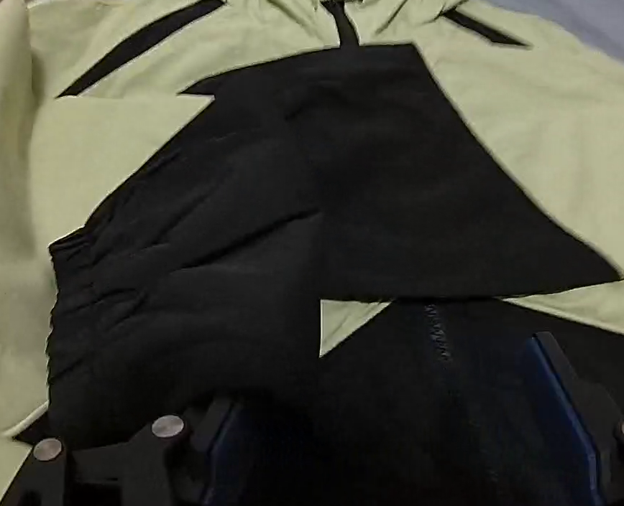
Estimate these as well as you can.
Input: Compare the spot at pixel 35,74 with the spot at pixel 333,275: which one is closer to the camera?
A: the spot at pixel 333,275
B: the spot at pixel 35,74
Output: A: the spot at pixel 333,275
Input: What's the depth of the gathered cuff at 134,258 in this frame?
A: 165 mm
B: 113 mm
Output: A: 165 mm
Input: Guess how far the spot at pixel 285,235 is from the lens.
A: 281 mm
B: 181 mm
Output: B: 181 mm
Input: What's the camera depth reading for the spot at pixel 168,61?
A: 238 mm
B: 508 mm
C: 1084 mm
D: 2317 mm
Output: A: 238 mm
Input: Depth of the spot at pixel 138,24 from the viewer?
A: 250 mm
B: 540 mm
C: 115 mm
D: 53 mm
Output: A: 250 mm
